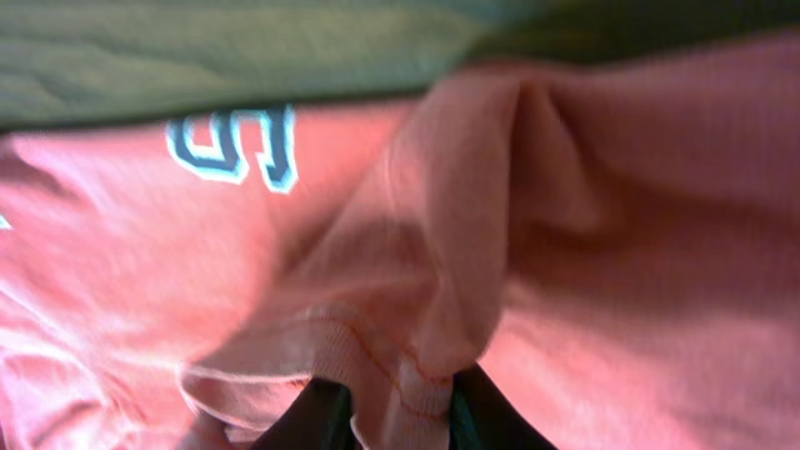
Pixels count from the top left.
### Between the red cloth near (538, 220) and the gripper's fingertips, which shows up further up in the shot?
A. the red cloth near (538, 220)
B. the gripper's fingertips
A

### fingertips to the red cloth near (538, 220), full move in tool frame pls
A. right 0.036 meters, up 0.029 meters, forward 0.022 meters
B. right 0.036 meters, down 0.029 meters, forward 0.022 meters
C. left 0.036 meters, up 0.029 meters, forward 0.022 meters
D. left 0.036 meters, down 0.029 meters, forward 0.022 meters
A

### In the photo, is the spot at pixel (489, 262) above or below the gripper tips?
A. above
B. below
A

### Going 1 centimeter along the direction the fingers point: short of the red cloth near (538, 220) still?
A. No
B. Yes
B

